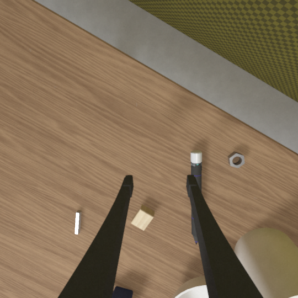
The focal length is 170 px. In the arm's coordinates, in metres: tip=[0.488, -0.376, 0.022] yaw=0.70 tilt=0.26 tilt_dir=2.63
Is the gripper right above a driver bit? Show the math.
Driver bit: at (78, 221)
Where the gripper would land: (163, 164)
Offset right in the image ≈ -0.120 m
Offset up in the image ≈ -0.088 m
Image right, in the arm's axes = (cos(yaw), sin(yaw)) = (cos(0.70), sin(0.70)) = (0.765, 0.644)
Image up, in the arm's axes = (-sin(yaw), cos(yaw)) = (-0.644, 0.765)
Move = offset right × image right + offset up × image up = -0.120 × (0.765, 0.644) + (-0.088) × (-0.644, 0.765) = (-0.035, -0.145) m
Goal = tip + move = (0.488, -0.376) + (-0.035, -0.145) = (0.453, -0.521) m
Length of the move = √((-0.035)² + (-0.145)²) = 0.149 m
Lined up (within 0.02 m)? 0.149 ≥ 0.02, so no
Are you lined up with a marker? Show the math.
Marker: at (198, 175)
Where the gripper would land: (163, 164)
Offset right in the image ≈ 0.042 m
Offset up in the image ≈ -0.008 m
Image right, in the arm's axes = (cos(yaw), sin(yaw)) = (cos(0.70), sin(0.70)) = (0.765, 0.644)
Image up, in the arm's axes = (-sin(yaw), cos(yaw)) = (-0.644, 0.765)
Move = offset right × image right + offset up × image up = 0.042 × (0.765, 0.644) + (-0.008) × (-0.644, 0.765) = (0.037, 0.021) m
Goal = tip + move = (0.488, -0.376) + (0.037, 0.021) = (0.525, -0.355) m
Length of the move = √(0.037² + 0.021²) = 0.043 m
Lined up (within 0.02 m)? 0.043 ≥ 0.02, so no
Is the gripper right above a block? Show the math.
Block: at (143, 217)
Where the gripper would land: (163, 164)
Offset right in the image ≈ -0.025 m
Offset up in the image ≈ -0.070 m
Image right, in the arm's axes = (cos(yaw), sin(yaw)) = (cos(0.70), sin(0.70)) = (0.765, 0.644)
Image up, in the arm's axes = (-sin(yaw), cos(yaw)) = (-0.644, 0.765)
Move = offset right × image right + offset up × image up = -0.025 × (0.765, 0.644) + (-0.070) × (-0.644, 0.765) = (0.026, -0.070) m
Goal = tip + move = (0.488, -0.376) + (0.026, -0.070) = (0.514, -0.446) m
Length of the move = √(0.026² + (-0.070)²) = 0.075 m
Lined up (within 0.02 m)? 0.075 ≥ 0.02, so no
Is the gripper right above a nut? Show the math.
Nut: at (239, 162)
Where the gripper would land: (163, 164)
Offset right in the image ≈ 0.090 m
Offset up in the image ≈ 0.007 m
Image right, in the arm's axes = (cos(yaw), sin(yaw)) = (cos(0.70), sin(0.70)) = (0.765, 0.644)
Image up, in the arm's axes = (-sin(yaw), cos(yaw)) = (-0.644, 0.765)
Move = offset right × image right + offset up × image up = 0.090 × (0.765, 0.644) + 0.007 × (-0.644, 0.765) = (0.064, 0.063) m
Goal = tip + move = (0.488, -0.376) + (0.064, 0.063) = (0.552, -0.313) m
Length of the move = √(0.064² + 0.063²) = 0.090 m
Lined up (within 0.02 m)? 0.090 ≥ 0.02, so no
